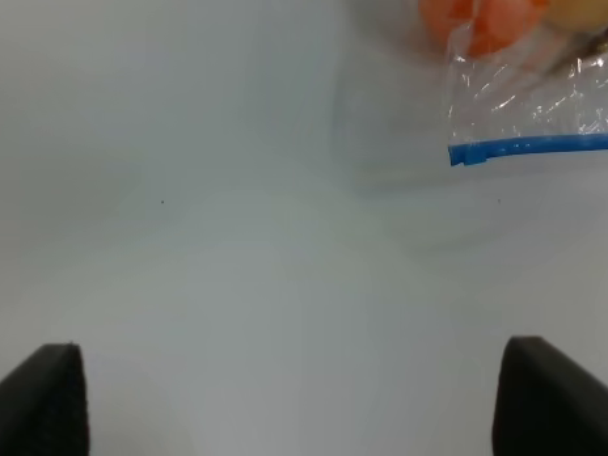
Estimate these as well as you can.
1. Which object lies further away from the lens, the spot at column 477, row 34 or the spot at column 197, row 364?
spot at column 477, row 34
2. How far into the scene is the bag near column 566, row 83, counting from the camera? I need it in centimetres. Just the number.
50.1
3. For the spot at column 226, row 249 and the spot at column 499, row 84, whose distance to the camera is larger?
spot at column 499, row 84
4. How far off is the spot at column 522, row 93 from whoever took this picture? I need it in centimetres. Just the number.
49.5
